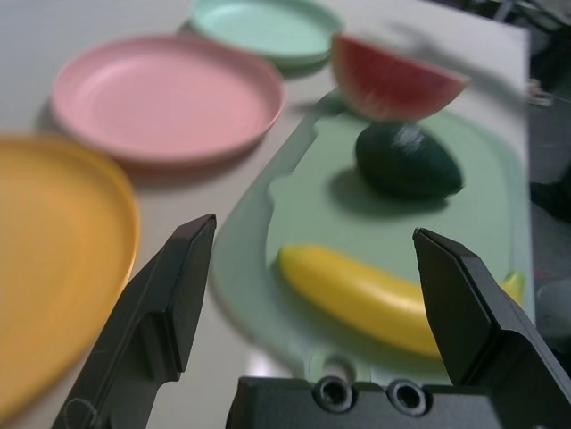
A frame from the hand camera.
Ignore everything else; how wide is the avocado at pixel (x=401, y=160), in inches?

3.0 inches.

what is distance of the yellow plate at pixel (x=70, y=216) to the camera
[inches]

9.3 inches.

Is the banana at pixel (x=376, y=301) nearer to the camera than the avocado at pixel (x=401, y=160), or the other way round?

The banana.

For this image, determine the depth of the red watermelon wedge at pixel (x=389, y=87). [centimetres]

33.5 centimetres.

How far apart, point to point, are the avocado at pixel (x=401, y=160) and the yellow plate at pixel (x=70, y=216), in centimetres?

23.5 centimetres.

